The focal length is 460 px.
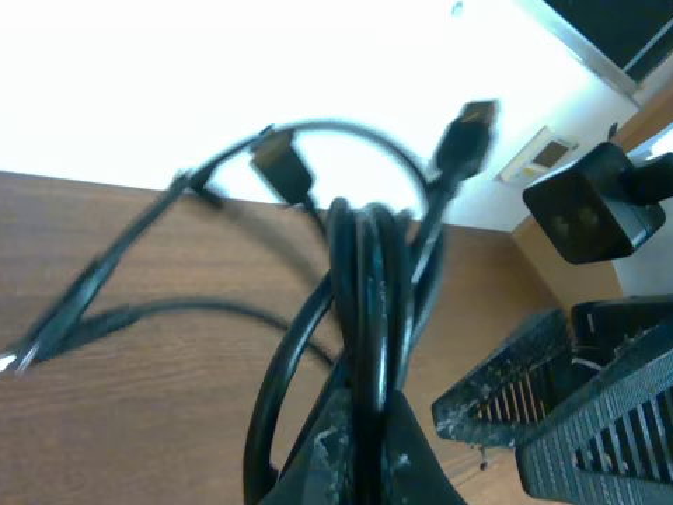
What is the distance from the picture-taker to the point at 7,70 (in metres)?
0.400

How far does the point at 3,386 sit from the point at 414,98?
51.8 cm

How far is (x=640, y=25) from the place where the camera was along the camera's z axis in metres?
0.750

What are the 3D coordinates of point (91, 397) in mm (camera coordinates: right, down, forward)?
(-192, 114, 374)

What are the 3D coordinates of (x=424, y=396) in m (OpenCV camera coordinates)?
(0.109, 0.179, 0.557)

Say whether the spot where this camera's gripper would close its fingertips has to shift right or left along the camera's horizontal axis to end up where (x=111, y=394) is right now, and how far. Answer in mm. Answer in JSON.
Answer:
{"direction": "left", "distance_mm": 188}

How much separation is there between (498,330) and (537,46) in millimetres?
437

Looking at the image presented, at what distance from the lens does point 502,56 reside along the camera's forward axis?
0.593 meters

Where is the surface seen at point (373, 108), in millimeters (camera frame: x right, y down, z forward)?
(49, -184, 582)

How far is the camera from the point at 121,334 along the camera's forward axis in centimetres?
41.9

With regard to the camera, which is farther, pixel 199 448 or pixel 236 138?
pixel 236 138

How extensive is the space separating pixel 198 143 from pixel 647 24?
2.607 ft

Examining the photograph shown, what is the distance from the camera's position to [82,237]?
0.464 m

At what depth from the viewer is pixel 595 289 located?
2.926 ft

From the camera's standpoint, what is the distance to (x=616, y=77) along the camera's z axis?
0.774 meters

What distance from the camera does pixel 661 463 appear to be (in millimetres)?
122

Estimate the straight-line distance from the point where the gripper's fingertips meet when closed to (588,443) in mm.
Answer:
73

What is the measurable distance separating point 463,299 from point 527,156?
0.290m

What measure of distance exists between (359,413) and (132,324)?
397 mm

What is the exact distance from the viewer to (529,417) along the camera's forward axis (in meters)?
0.187

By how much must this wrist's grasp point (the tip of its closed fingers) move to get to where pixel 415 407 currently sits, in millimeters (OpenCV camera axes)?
(88, 152, 442)

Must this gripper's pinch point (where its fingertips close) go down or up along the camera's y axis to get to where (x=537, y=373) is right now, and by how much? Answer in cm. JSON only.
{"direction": "down", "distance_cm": 1.9}

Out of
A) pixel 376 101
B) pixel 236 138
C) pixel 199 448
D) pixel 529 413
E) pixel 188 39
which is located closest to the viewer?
pixel 529 413

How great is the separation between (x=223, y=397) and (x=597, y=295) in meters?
0.790

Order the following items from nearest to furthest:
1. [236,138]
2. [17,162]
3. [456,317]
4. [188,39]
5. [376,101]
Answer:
[188,39] < [17,162] < [236,138] < [376,101] < [456,317]

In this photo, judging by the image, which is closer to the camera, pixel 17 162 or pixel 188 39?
pixel 188 39

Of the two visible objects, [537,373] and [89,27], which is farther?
[89,27]
